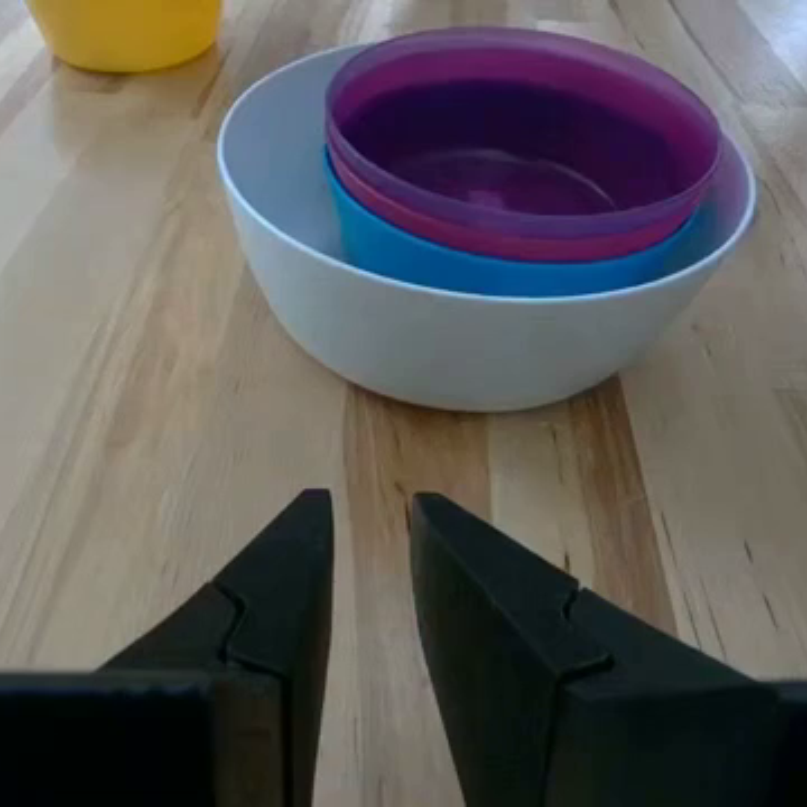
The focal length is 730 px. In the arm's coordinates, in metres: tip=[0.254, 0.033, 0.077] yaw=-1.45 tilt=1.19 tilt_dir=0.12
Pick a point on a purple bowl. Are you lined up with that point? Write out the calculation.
Purple bowl: pixel (512, 126)
Going straight down, the gripper lands at: (357, 750)
Gap right in the picture ≈ 0.066 m
Gap up in the picture ≈ 0.210 m
Picture right, in the arm's axes = (cos(yaw), sin(yaw)) = (cos(-1.45), sin(-1.45)) = (0.121, -0.993)
Picture up, in the arm's axes = (-sin(yaw), cos(yaw)) = (0.993, 0.121)
Move = gap right × picture right + gap up × picture up = 0.066 × (0.121, -0.993) + 0.210 × (0.993, 0.121) = (0.217, -0.040) m
Target = tip + move = (0.254, 0.033) + (0.217, -0.040) = (0.471, -0.007) m
Length of the move = √(0.217² + (-0.040)²) = 0.221 m
Lined up (within 0.02 m)? 0.221 ≥ 0.02, so no
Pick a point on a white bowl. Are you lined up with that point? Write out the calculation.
White bowl: pixel (442, 348)
Going straight down, the gripper lands at: (357, 750)
Gap right in the picture ≈ 0.023 m
Gap up in the picture ≈ 0.084 m
Picture right, in the arm's axes = (cos(yaw), sin(yaw)) = (cos(-1.45), sin(-1.45)) = (0.121, -0.993)
Picture up, in the arm's axes = (-sin(yaw), cos(yaw)) = (0.993, 0.121)
Move = gap right × picture right + gap up × picture up = 0.023 × (0.121, -0.993) + 0.084 × (0.993, 0.121) = (0.086, -0.013) m
Target = tip + move = (0.254, 0.033) + (0.086, -0.013) = (0.340, 0.020) m
Length of the move = √(0.086² + (-0.013)²) = 0.087 m
Lined up (within 0.02 m)? 0.087 ≥ 0.02, so no
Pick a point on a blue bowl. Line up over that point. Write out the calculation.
Blue bowl: pixel (391, 254)
Going straight down, the gripper lands at: (357, 750)
Gap right in the picture ≈ 0.012 m
Gap up in the picture ≈ 0.112 m
Picture right, in the arm's axes = (cos(yaw), sin(yaw)) = (cos(-1.45), sin(-1.45)) = (0.121, -0.993)
Picture up, in the arm's axes = (-sin(yaw), cos(yaw)) = (0.993, 0.121)
Move = gap right × picture right + gap up × picture up = 0.012 × (0.121, -0.993) + 0.112 × (0.993, 0.121) = (0.113, 0.002) m
Target = tip + move = (0.254, 0.033) + (0.113, 0.002) = (0.367, 0.035) m
Length of the move = √(0.113² + 0.002²) = 0.113 m
Lined up before the move (within 0.02 m)? 0.113 ≥ 0.02, so no
